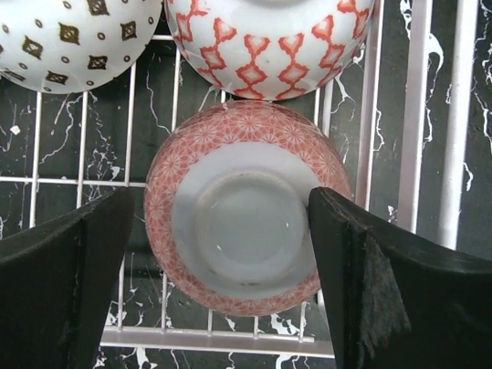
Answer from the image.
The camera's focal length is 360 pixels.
Which side, right or left, should the arm veer to deliberately nudge the dish rack at (165, 337)?
Answer: left
Drag the dish rack at (165, 337) horizontally toward the nearest side edge of the frame. Which of its sides is at the back, left or right?
Answer: right
